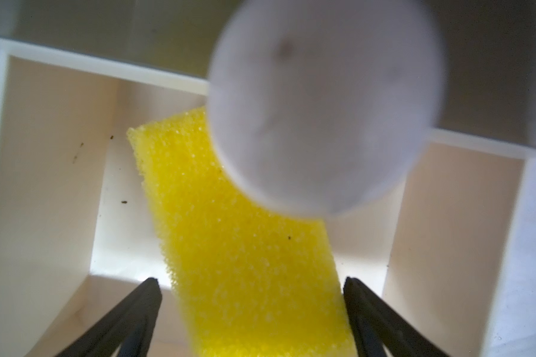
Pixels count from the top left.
fingertip offset to the yellow sponge seen at x=250, y=261: 2 millimetres left, 23 millimetres up and 5 millimetres back
